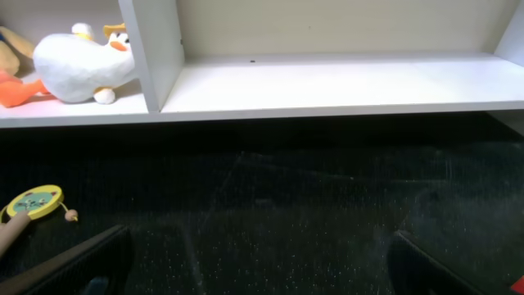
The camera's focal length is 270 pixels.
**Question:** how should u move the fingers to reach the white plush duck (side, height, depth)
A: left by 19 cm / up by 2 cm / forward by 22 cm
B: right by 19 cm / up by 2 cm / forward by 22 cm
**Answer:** A: left by 19 cm / up by 2 cm / forward by 22 cm

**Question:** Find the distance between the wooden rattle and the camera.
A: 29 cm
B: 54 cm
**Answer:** A: 29 cm

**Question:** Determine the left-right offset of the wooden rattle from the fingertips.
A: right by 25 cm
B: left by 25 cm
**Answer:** B: left by 25 cm

